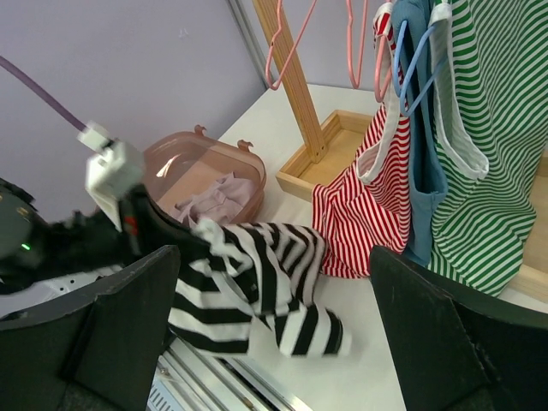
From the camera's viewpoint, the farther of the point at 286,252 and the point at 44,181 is the point at 44,181.
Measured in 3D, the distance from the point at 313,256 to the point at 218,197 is 238 mm.
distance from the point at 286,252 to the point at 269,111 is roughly 630 mm
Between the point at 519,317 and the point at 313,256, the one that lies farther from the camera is the point at 313,256.
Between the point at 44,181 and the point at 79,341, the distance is 836 mm.
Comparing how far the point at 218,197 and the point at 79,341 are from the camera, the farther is the point at 218,197.
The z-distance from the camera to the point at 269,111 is 1004 mm.
